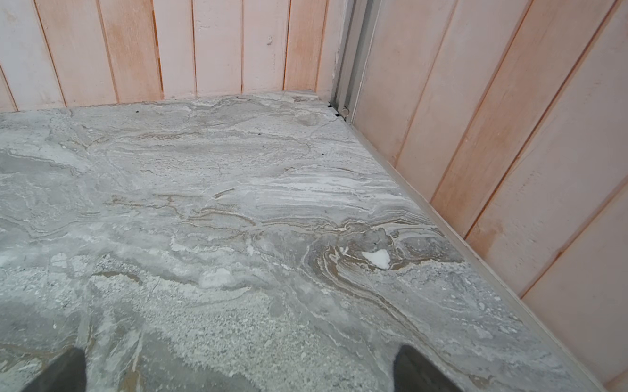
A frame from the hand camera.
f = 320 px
Question: Looking at this photo, what's the depth of the spot at [433, 84]?
1) 15 inches
2) 29 inches
Answer: 1

Question: Looking at this photo, what's the depth of the spot at [74, 379]?
1) 3 inches
2) 12 inches
3) 6 inches
4) 2 inches
Answer: 1

Question: Looking at this photo, what's the depth of the spot at [534, 272]?
1) 4 inches
2) 7 inches
3) 13 inches
Answer: 3

Question: Looking at this photo, what's the depth of the spot at [612, 163]?
1) 5 inches
2) 11 inches
3) 22 inches
Answer: 2

Question: Looking at this photo, what's the depth of the spot at [76, 262]?
1) 8 inches
2) 14 inches
Answer: 1

Question: Looking at this photo, what's the depth of the spot at [262, 131]?
1) 16 inches
2) 23 inches
3) 32 inches
4) 47 inches
Answer: 1

Question: What's the 3D distance the spot at [76, 262] to the spot at [433, 84]?
1) 9 inches
2) 16 inches
Answer: 2

Question: Give the depth of the spot at [47, 36] relative to the camera.
1) 13 inches
2) 22 inches
Answer: 1

